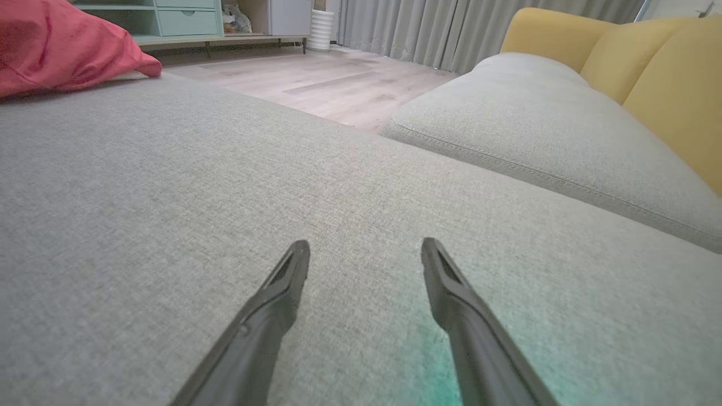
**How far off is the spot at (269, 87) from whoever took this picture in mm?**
1671

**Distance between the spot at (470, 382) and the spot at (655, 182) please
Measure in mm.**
492

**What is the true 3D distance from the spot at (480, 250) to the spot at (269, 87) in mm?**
1856

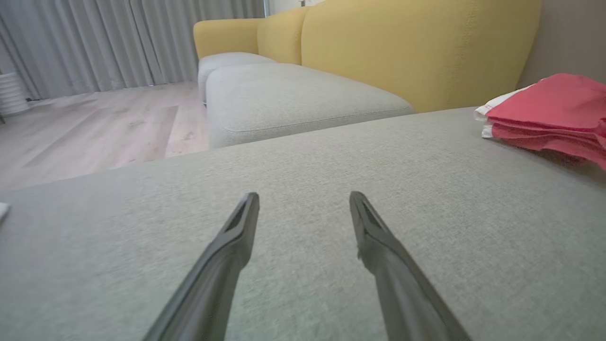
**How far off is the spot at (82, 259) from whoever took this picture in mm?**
152

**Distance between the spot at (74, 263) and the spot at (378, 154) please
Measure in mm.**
281

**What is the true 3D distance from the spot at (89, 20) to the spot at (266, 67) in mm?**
2894

